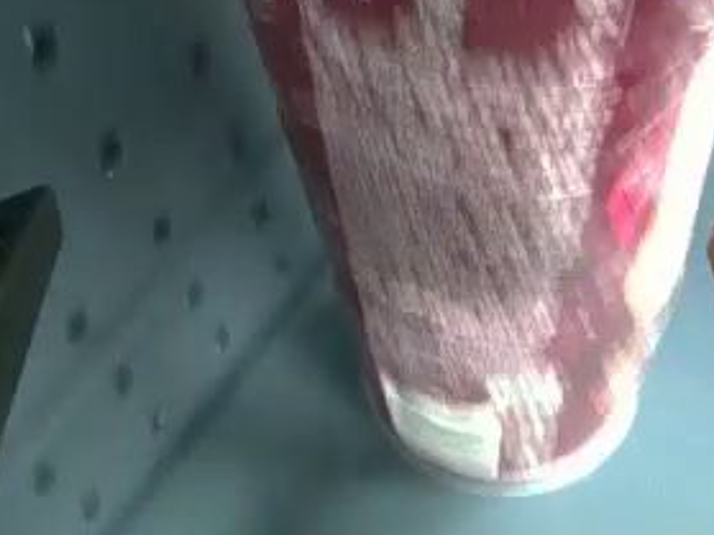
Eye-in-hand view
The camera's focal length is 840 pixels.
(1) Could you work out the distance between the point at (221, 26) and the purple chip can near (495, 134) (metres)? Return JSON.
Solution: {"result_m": 0.080}
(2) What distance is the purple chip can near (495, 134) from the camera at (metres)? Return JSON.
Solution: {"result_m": 0.096}
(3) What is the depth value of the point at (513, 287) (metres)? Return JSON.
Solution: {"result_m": 0.122}
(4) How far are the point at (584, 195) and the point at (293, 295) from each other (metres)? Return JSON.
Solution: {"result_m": 0.130}
